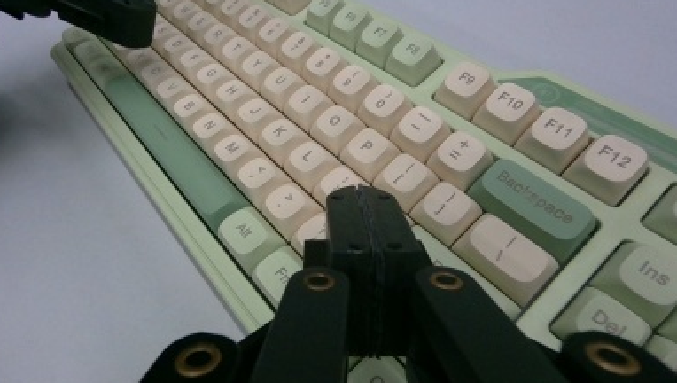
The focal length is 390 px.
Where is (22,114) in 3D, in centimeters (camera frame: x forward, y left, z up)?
(24.0, 20.5, 5.0)

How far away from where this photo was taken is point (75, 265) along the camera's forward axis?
17.5 cm

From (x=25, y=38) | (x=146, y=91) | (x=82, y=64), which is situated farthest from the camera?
(x=25, y=38)

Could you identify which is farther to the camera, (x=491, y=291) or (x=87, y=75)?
(x=87, y=75)

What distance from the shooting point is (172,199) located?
0.159 metres

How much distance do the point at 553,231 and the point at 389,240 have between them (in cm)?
7.0

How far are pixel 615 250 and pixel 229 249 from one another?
0.126 meters

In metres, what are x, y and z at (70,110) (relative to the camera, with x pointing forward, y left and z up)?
(0.236, 0.170, 0.051)

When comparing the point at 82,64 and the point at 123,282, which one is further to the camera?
the point at 82,64

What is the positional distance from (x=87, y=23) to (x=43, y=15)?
0.070ft

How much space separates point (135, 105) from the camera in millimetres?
188

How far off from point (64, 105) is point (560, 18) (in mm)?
303

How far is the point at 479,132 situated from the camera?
0.149 meters

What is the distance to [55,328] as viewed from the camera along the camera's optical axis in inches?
6.28

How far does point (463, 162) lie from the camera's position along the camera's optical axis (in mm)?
137

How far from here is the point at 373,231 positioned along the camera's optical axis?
0.082 m

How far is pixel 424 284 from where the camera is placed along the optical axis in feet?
0.219
